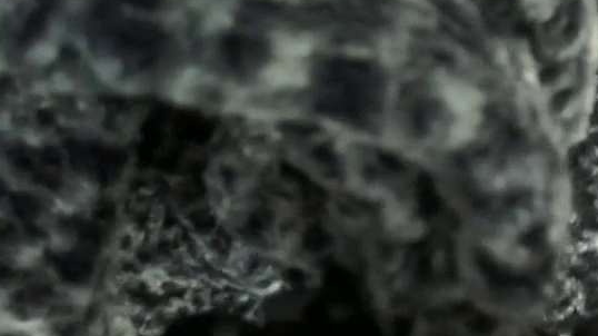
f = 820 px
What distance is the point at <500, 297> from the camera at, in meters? I'd estimate 0.104m.
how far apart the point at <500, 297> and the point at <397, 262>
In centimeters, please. Looks like 1.4cm.
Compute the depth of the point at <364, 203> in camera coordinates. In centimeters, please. About 11.1cm from the camera.
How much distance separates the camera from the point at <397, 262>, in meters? Roughly 0.112m.
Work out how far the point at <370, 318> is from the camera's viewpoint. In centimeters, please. Somewhere near 12.4cm.
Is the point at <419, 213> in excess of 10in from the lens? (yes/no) No
